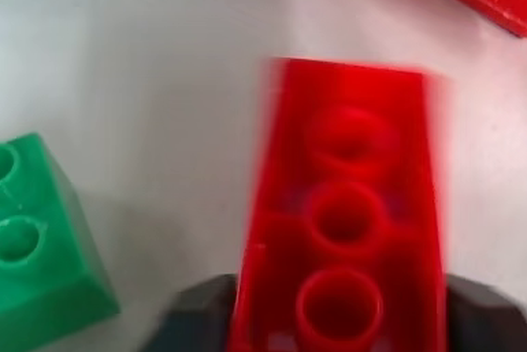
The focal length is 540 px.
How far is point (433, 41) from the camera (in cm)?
13.9
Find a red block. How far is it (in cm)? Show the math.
Pixel: (337, 330)
Edge pixels: (251, 229), (438, 247)
Size in pixels = √((438 − 251)² + (247 − 229)²) = 188 px
Physical size ≈ 2.8 cm
Depth = focal length × physical size ÷ size in pixels = 540 × 2.8 ÷ 188 = 8.0 cm
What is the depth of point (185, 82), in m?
0.134
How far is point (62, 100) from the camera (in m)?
0.133
